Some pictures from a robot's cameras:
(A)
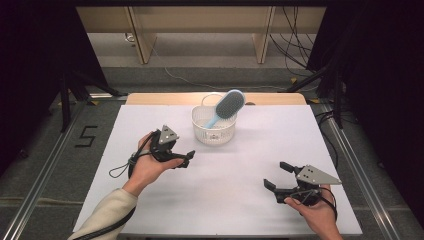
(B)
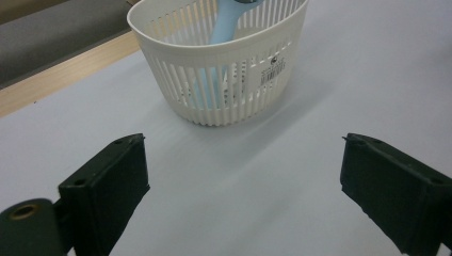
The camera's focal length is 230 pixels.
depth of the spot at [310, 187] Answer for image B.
Roughly 7.9 inches.
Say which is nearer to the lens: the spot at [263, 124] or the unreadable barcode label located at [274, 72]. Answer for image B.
The unreadable barcode label located at [274, 72].
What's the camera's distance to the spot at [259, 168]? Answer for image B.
Roughly 8.5 inches.
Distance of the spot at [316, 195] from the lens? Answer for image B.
Roughly 7.7 inches.
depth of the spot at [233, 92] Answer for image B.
Roughly 7.9 inches.
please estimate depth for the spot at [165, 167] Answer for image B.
Roughly 8.7 inches.
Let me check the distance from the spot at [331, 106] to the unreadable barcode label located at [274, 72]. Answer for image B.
Roughly 3.5 inches.
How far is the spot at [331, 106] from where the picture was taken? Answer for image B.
Roughly 10.0 inches.
